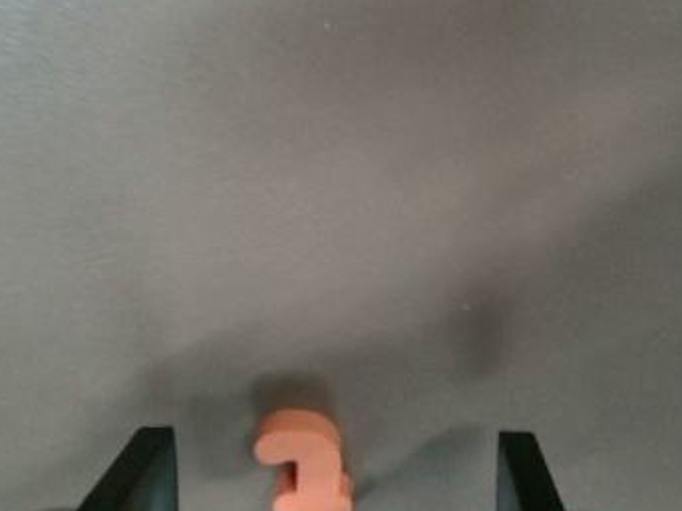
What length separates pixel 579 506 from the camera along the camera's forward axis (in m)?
0.18

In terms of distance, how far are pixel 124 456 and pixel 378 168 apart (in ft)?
0.23

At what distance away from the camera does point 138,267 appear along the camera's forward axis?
0.16m

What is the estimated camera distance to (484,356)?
0.536 feet

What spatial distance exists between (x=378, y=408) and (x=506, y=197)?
5.3cm

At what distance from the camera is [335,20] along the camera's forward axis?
14.0 cm

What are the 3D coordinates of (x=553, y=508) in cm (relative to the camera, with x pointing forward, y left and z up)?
(12.6, -3.4, -4.1)

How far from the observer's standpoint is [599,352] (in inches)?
6.42

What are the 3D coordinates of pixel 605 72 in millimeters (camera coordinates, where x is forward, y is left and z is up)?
(142, -51, 35)

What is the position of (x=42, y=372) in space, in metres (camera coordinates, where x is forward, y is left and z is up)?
(0.166, 0.061, -0.024)

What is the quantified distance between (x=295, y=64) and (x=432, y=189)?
0.118 feet

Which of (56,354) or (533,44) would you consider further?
(56,354)

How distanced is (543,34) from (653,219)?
0.04 meters

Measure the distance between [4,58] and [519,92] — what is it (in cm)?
9.7

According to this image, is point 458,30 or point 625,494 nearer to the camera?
point 458,30

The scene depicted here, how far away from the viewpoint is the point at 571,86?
0.470ft

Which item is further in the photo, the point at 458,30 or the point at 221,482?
the point at 221,482

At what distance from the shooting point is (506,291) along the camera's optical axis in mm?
158

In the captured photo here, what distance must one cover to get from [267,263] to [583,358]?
2.75 inches

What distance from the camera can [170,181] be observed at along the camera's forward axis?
151mm

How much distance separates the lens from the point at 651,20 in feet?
0.46
